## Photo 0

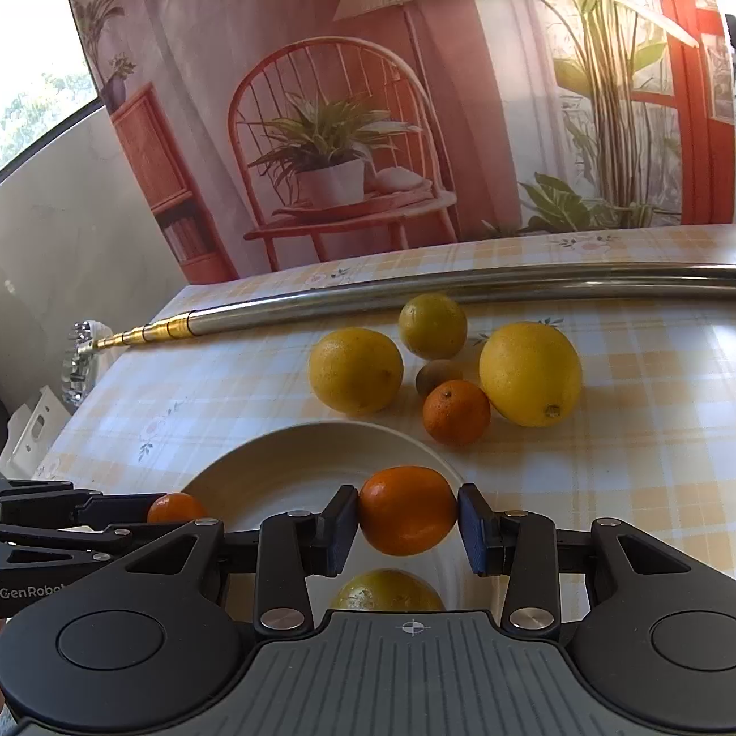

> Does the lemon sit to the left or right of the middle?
Right.
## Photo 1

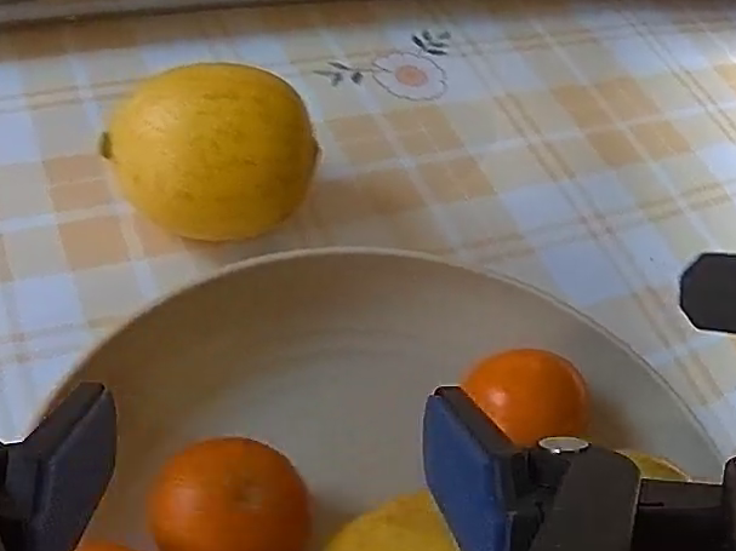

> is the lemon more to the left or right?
Left.
